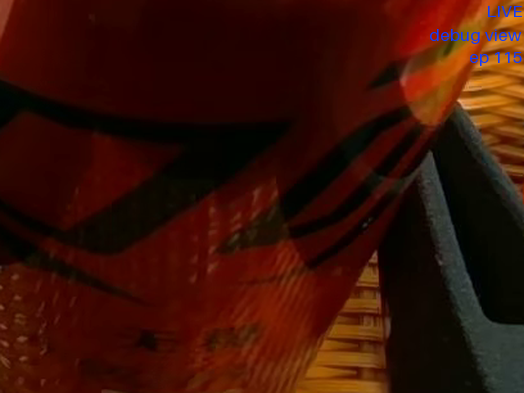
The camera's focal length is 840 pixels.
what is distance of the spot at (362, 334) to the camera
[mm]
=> ~202 mm
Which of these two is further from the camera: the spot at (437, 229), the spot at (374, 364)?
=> the spot at (374, 364)
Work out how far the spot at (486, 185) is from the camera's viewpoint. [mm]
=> ~109 mm
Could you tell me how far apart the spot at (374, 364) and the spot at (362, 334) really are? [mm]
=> ~7 mm
